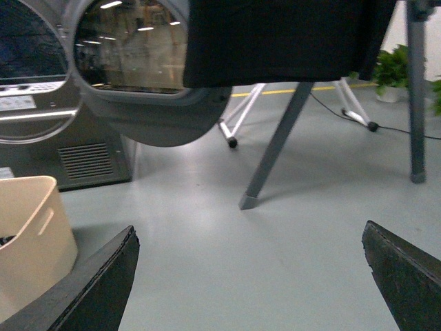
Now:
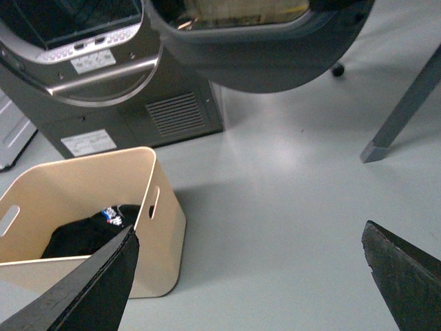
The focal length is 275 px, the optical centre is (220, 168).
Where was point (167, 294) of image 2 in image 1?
hidden
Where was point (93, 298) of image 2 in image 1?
on the gripper
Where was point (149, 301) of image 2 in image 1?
hidden
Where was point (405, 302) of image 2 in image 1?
on the gripper
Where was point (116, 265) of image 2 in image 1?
on the gripper
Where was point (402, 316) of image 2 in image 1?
on the gripper
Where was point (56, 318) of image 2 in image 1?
on the gripper
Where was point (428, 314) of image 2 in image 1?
on the gripper
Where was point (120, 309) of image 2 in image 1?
on the gripper
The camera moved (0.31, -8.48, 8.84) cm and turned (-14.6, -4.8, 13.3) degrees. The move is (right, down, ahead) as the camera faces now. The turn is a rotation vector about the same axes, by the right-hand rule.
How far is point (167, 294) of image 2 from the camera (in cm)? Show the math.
In image 1: hidden, so can't triangulate
Estimated depth ≈ 61.4 cm
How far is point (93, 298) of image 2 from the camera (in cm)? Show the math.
In image 1: it moves with the camera, so can't triangulate
Estimated depth ≈ 7.1 cm
